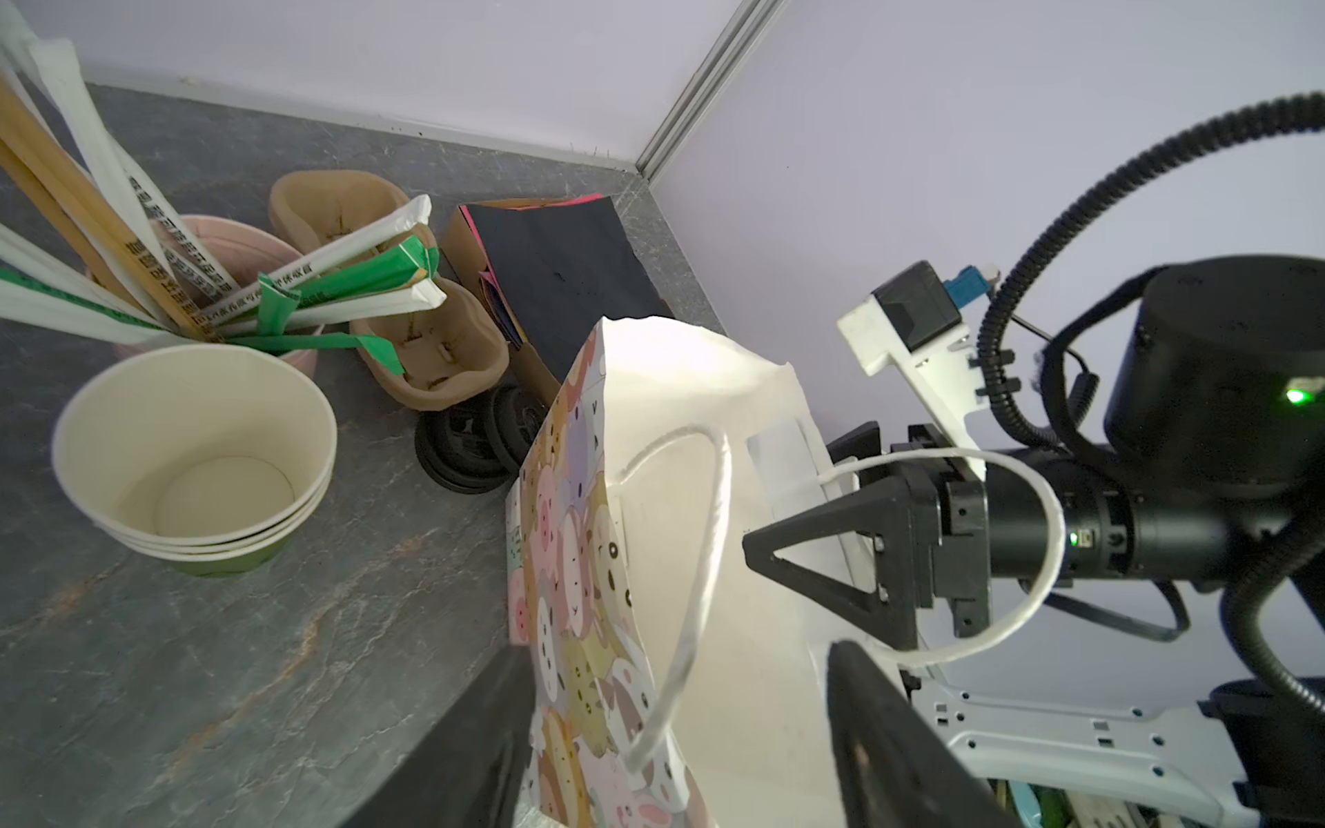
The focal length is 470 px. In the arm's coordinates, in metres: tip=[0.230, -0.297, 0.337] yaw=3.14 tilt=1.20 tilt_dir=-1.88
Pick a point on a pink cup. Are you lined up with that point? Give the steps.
Pink cup: pixel (250, 251)
Going straight down, the gripper lands at: (369, 738)
Gap right in the picture ≈ -0.159 m
Gap up in the picture ≈ 0.221 m
Picture right, in the arm's axes = (cos(yaw), sin(yaw)) = (cos(3.14), sin(3.14)) = (-1.000, 0.002)
Picture up, in the arm's axes = (-sin(yaw), cos(yaw)) = (-0.002, -1.000)
Move = gap right · picture right + gap up · picture up = -0.159 · (-1.000, 0.002) + 0.221 · (-0.002, -1.000) = (0.159, -0.221) m
New position = tip + move = (0.230, -0.297) + (0.159, -0.221) = (0.389, -0.518) m
Distance to move = √(0.159² + (-0.221)²) = 0.272 m
Lined up (within 0.02 m)? 0.272 ≥ 0.02, so no
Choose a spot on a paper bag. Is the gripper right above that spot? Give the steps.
Paper bag: pixel (600, 539)
Going straight down, the gripper lands at: (369, 738)
Gap right in the picture ≈ 0.027 m
Gap up in the picture ≈ 0.058 m
Picture right, in the arm's axes = (cos(yaw), sin(yaw)) = (cos(3.14), sin(3.14)) = (-1.000, 0.002)
Picture up, in the arm's axes = (-sin(yaw), cos(yaw)) = (-0.002, -1.000)
Move = gap right · picture right + gap up · picture up = 0.027 · (-1.000, 0.002) + 0.058 · (-0.002, -1.000) = (-0.027, -0.058) m
New position = tip + move = (0.230, -0.297) + (-0.027, -0.058) = (0.203, -0.355) m
Distance to move = √((-0.027)² + (-0.058)²) = 0.064 m
Lined up (within 0.02 m)? 0.064 ≥ 0.02, so no
